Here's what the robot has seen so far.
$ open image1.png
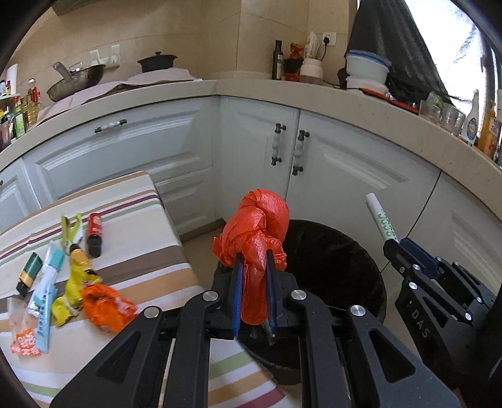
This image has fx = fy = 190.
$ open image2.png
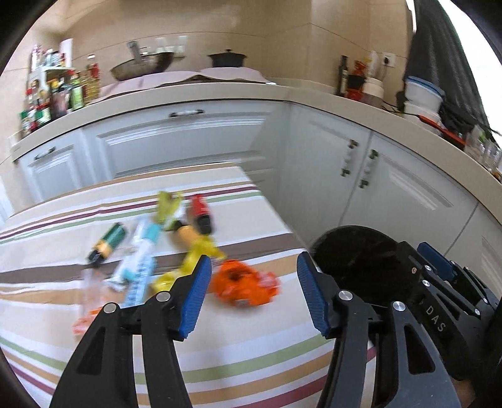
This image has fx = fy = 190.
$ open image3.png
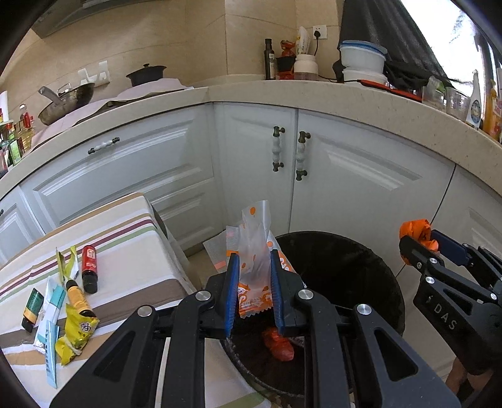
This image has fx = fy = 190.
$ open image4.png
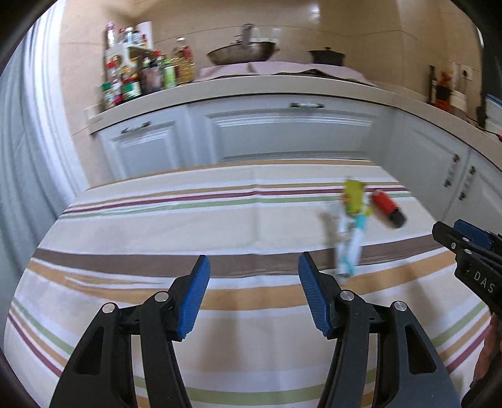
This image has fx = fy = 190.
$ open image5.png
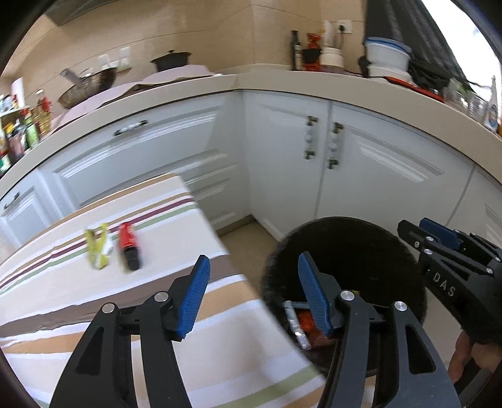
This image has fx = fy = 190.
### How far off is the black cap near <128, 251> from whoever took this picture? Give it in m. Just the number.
0.179

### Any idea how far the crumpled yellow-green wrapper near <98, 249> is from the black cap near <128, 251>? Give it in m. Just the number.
0.054

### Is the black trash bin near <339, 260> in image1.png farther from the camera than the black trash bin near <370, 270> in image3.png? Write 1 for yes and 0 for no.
1

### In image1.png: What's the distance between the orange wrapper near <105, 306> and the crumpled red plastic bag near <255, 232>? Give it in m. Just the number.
0.135

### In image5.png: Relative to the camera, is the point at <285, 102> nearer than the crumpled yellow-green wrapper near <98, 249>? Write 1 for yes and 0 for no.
0

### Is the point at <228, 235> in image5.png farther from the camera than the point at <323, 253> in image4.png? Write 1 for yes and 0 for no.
1

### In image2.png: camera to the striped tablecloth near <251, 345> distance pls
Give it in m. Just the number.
0.137

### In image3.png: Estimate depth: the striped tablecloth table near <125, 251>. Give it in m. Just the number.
0.210

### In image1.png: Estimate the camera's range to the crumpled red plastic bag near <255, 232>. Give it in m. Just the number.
0.119

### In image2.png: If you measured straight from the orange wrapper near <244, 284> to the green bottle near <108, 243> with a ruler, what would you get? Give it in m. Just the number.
0.179

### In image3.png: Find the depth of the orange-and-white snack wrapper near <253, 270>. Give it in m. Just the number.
0.114

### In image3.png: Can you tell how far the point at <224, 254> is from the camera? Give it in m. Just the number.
0.141

